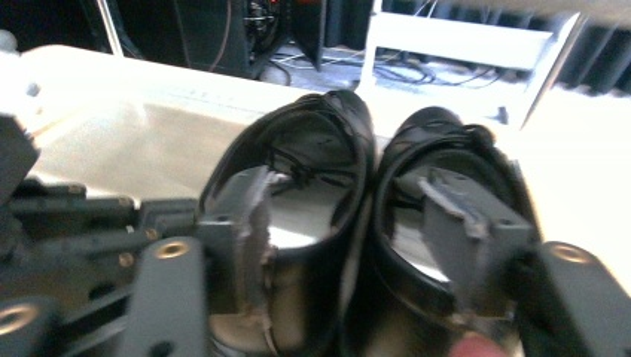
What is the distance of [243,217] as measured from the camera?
2.96 inches

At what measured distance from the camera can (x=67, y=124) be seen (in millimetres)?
344

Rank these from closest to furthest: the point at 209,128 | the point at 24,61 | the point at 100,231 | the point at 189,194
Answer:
1. the point at 100,231
2. the point at 189,194
3. the point at 209,128
4. the point at 24,61

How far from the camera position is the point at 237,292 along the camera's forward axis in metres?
0.075

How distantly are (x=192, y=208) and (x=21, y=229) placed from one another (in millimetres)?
72

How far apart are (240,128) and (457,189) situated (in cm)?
29.5

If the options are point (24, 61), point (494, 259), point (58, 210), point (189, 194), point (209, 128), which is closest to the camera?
point (494, 259)

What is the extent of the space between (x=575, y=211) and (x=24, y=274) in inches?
14.10

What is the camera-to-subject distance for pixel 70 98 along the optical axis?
0.378 metres

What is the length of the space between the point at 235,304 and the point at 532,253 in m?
0.066

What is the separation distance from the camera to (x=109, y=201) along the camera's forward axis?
0.158 m

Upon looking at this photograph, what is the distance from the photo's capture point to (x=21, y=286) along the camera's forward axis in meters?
0.081

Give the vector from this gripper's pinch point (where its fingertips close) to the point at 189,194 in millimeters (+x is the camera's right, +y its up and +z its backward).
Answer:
(-116, -7, -164)

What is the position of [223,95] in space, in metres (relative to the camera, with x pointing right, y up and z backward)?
(-0.113, 0.102, -0.401)

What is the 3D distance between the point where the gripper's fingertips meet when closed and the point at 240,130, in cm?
26.1

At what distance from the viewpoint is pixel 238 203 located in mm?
82

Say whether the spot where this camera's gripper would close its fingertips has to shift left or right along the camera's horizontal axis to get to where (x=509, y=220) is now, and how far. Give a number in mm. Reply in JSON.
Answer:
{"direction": "right", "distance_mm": 35}

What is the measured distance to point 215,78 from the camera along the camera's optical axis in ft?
1.427

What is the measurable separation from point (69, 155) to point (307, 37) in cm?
171.2

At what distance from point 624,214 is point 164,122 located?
17.71 inches

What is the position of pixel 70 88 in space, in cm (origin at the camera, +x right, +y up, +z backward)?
(-30.1, 11.1, -39.6)

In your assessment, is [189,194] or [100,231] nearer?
[100,231]

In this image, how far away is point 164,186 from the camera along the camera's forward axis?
283mm

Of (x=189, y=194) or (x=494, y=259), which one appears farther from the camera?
(x=189, y=194)

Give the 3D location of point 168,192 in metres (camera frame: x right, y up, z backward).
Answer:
(-0.126, -0.012, -0.278)

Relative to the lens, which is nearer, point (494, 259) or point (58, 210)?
point (494, 259)

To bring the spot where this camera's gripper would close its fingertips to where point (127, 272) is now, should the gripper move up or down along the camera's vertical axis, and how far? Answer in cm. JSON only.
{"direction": "down", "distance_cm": 2.2}
